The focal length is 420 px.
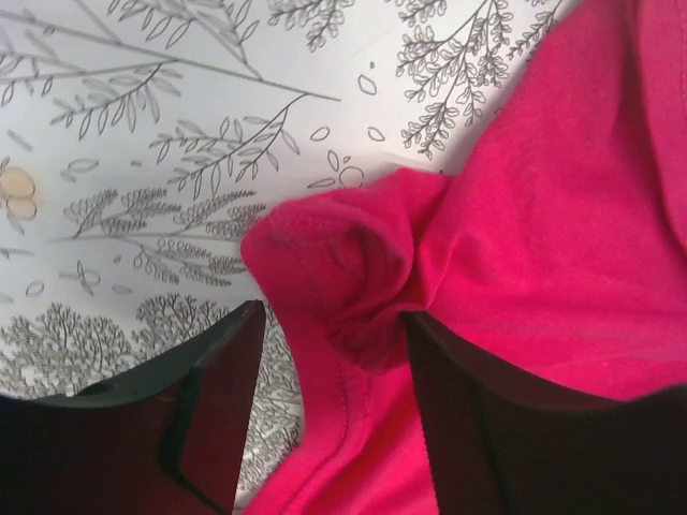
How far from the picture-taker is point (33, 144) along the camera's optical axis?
4.98 inches

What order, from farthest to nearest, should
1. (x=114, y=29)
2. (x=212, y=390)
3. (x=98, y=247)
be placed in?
1. (x=98, y=247)
2. (x=114, y=29)
3. (x=212, y=390)

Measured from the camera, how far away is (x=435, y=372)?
0.104 meters

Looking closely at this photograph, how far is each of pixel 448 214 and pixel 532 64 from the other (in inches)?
2.09

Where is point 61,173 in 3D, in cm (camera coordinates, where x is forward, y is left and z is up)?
(13.1, 8.6, 2.8)

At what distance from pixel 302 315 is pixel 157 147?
0.075 meters

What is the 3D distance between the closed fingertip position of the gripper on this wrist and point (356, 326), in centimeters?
1.1

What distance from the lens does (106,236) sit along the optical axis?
5.54 inches

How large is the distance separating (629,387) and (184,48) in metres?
0.227

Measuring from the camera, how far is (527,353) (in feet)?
0.526

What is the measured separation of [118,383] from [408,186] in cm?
9.7

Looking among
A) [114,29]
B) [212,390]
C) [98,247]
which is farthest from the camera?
[98,247]

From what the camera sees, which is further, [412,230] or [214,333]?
[412,230]

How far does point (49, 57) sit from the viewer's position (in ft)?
0.386

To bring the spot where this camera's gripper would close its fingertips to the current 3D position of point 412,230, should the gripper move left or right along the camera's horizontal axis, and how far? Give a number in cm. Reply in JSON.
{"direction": "right", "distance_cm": 2.6}

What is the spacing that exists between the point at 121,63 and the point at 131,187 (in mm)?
36

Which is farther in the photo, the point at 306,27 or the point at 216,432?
the point at 306,27

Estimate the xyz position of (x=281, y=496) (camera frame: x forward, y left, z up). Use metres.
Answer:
(0.196, 0.025, -0.110)

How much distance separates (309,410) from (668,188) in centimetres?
15.3

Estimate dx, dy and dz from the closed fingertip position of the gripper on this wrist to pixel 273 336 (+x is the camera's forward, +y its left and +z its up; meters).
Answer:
(0.014, 0.023, -0.011)

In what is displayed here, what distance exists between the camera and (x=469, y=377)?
0.267 feet

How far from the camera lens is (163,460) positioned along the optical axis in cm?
6.7

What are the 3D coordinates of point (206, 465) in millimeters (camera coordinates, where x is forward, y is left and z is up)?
(89, 27, -43)

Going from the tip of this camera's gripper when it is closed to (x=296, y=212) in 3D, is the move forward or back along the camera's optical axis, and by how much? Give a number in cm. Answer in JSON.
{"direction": "back", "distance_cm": 2.2}

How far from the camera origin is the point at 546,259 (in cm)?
14.8

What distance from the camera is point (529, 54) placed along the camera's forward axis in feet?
0.429

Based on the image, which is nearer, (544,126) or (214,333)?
(214,333)
